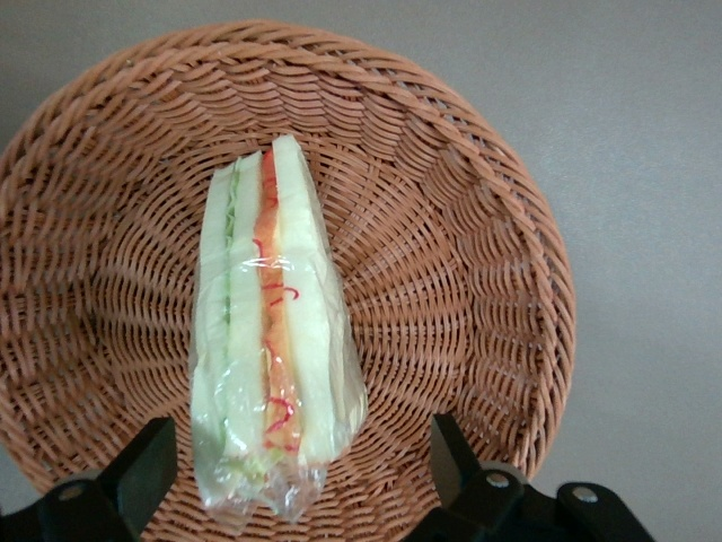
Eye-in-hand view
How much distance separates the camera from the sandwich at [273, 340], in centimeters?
14.7 cm

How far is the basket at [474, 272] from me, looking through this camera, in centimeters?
23.3 cm

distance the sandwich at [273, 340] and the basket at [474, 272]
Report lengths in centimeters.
12.7 cm

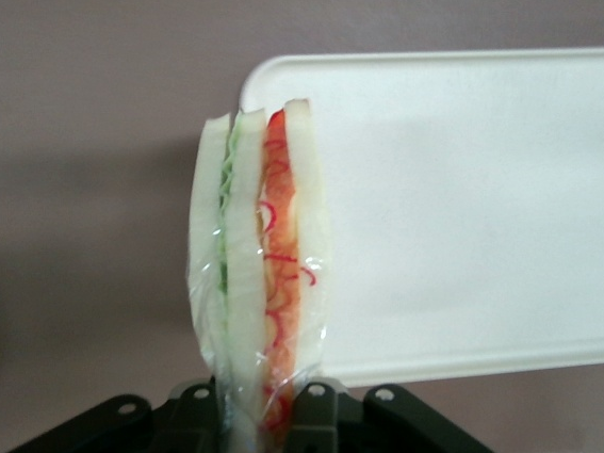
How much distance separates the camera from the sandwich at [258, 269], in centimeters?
13.7 cm

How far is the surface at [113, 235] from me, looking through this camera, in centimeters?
31.6 cm

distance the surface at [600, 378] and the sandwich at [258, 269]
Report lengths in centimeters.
40.9 cm

